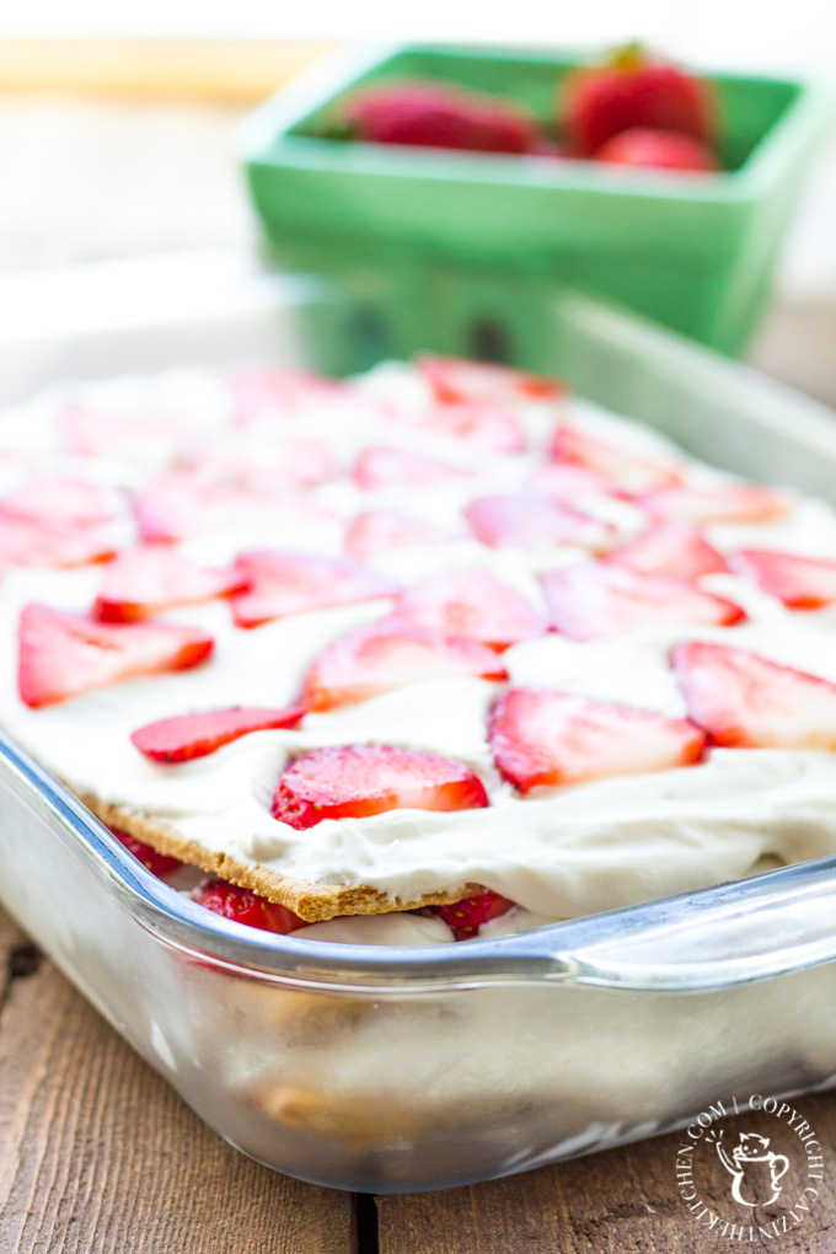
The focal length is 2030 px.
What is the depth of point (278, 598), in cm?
37.9
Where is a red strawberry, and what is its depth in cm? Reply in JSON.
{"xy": [371, 786], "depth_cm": 31.6}
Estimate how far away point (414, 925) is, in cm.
30.4
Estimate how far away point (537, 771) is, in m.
0.323
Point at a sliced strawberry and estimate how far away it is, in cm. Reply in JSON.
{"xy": [583, 739], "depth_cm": 33.2}
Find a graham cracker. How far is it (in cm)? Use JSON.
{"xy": [268, 879], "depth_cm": 30.0}
